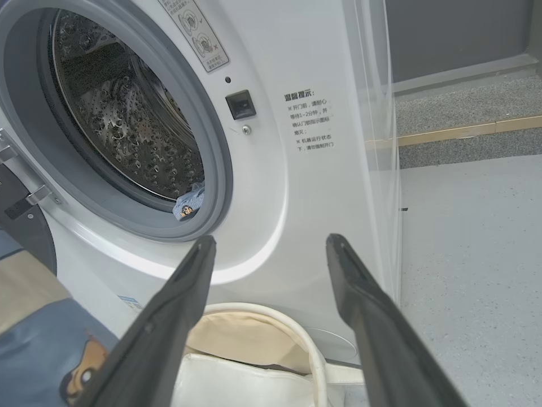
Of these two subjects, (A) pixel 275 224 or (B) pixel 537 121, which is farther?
(B) pixel 537 121

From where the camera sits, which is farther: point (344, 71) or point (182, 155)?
point (182, 155)

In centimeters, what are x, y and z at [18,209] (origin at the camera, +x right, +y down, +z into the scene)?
(-39.5, 0.9, 42.2)

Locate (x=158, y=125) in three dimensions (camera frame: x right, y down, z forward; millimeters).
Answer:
(-284, -196, 700)

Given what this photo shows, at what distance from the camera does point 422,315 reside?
529mm

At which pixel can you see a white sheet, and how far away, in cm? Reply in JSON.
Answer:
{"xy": [239, 381], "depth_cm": 45.7}

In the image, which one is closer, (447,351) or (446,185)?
(447,351)

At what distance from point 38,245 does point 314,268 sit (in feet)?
1.478

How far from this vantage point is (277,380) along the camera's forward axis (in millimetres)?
443

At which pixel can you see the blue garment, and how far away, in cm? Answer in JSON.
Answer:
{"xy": [188, 203], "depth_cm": 40.4}

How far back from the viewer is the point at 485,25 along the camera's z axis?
878mm

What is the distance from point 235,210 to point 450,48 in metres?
1.059

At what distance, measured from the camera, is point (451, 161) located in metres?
0.849

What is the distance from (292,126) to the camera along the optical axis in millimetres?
220

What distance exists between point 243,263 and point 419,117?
32.11 inches

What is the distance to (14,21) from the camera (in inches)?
10.64

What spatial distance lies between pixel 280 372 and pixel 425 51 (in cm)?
111.0

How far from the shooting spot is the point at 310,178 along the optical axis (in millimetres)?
246

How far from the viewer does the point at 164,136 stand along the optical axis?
70.5 centimetres
